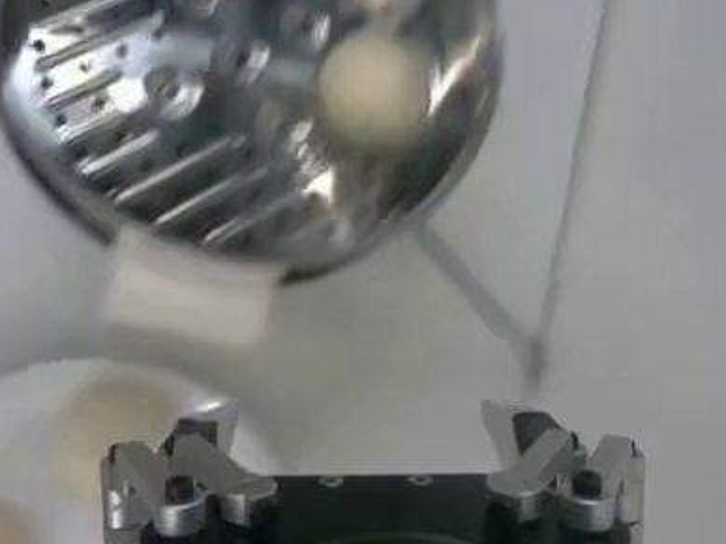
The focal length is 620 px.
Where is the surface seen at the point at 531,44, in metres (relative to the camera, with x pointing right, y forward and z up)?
(0.184, 0.685, 0.249)

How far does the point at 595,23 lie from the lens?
726 millimetres

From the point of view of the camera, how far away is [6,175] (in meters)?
0.473

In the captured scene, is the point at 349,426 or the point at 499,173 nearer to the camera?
the point at 349,426

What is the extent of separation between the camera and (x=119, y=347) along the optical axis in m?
0.484

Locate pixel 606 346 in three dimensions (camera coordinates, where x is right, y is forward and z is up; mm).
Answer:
(232, 601, -71)

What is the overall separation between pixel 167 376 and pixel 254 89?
23.7 cm

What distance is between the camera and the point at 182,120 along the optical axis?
1.263 ft

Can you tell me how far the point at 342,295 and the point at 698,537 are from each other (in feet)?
1.383

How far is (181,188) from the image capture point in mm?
380

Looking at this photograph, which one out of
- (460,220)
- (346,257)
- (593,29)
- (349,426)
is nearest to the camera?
(346,257)

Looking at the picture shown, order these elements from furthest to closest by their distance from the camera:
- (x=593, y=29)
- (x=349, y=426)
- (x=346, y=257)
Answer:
(x=593, y=29) > (x=349, y=426) > (x=346, y=257)

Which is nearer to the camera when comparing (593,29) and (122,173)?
(122,173)

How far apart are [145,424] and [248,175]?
0.220 metres

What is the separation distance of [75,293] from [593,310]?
471 millimetres

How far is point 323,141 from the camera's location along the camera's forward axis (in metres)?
0.407

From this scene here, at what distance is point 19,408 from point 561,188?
1.817 ft

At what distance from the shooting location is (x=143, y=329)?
1.616 ft

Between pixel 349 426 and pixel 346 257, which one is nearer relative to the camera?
pixel 346 257

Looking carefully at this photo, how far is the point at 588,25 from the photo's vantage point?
72.1cm

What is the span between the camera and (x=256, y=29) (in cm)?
40.1

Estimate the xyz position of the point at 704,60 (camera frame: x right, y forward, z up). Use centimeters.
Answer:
(34.8, 64.5, 21.5)

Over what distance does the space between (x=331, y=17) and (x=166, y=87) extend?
117 millimetres
